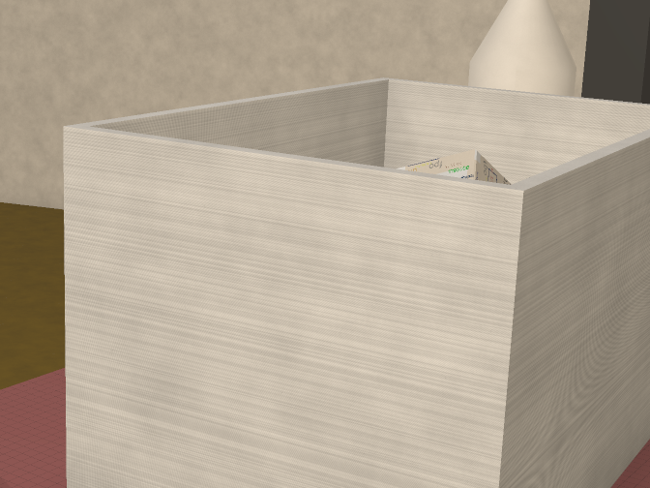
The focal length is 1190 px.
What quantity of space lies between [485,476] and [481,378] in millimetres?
47

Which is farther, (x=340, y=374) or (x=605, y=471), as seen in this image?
(x=605, y=471)

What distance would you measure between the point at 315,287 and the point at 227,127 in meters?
0.212

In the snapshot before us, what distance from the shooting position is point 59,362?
2.858m

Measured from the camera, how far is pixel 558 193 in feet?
1.836

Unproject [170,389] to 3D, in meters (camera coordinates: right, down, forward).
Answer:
(-0.082, 0.078, 0.636)

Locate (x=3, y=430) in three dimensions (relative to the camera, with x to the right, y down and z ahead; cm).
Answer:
(-21.3, 12.3, 79.0)

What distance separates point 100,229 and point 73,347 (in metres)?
0.072

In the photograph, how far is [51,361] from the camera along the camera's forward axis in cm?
286.2

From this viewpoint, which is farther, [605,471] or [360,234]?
[605,471]

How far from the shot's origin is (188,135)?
723 millimetres

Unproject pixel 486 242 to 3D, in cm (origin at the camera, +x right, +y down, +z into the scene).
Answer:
(7.1, -0.1, 52.9)

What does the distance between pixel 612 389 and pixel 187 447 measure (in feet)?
0.841

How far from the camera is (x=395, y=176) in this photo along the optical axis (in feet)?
1.790

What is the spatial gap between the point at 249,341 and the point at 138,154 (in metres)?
0.112

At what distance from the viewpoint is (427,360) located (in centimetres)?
55.5

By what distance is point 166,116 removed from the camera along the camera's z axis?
701mm

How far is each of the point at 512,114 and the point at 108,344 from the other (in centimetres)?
39.3

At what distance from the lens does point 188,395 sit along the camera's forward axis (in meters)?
0.630

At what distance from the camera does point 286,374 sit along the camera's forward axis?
23.48 inches
